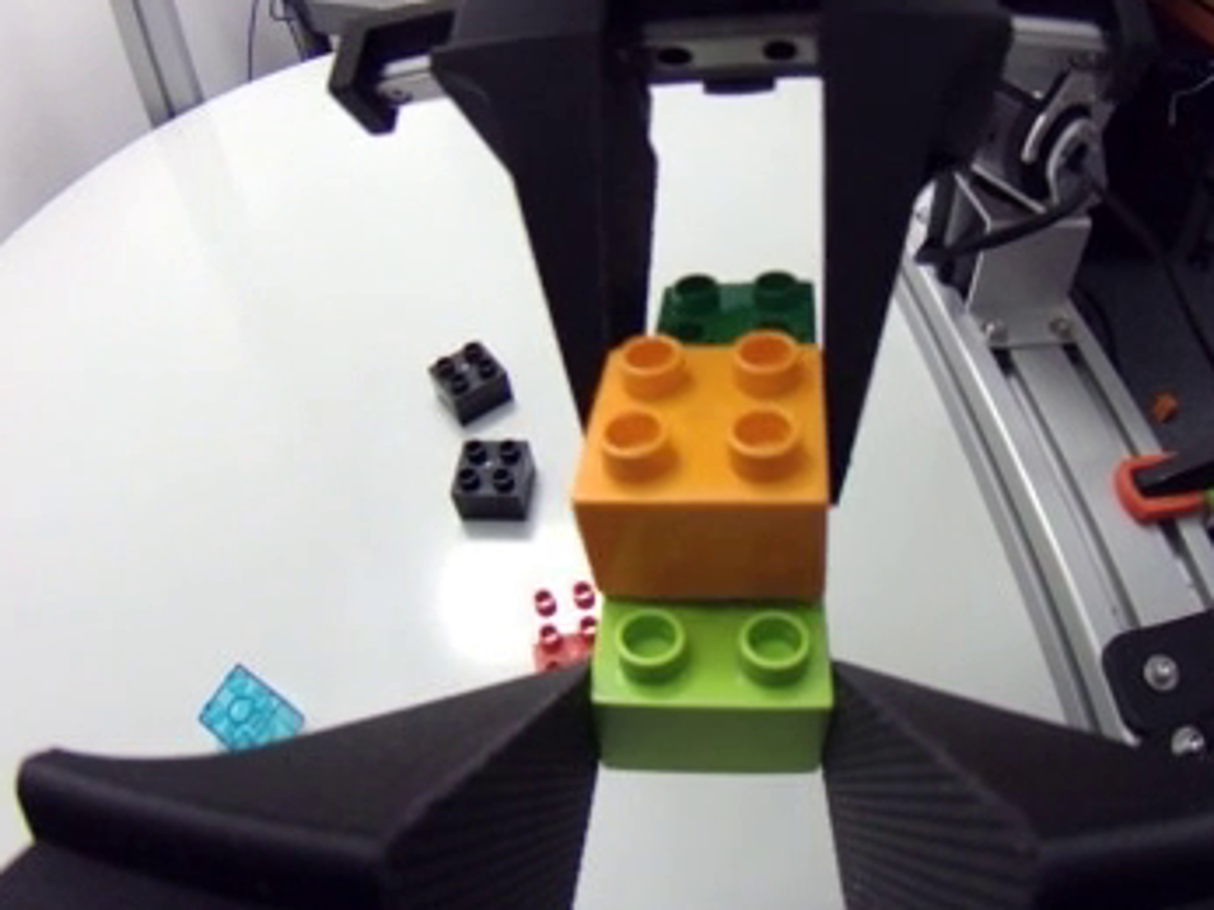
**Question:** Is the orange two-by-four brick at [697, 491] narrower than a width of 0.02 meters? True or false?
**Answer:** false

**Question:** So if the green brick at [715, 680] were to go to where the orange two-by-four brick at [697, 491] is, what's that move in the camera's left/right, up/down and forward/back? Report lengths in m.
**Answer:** left by 0.002 meters, up by 0.025 meters, back by 0.007 meters

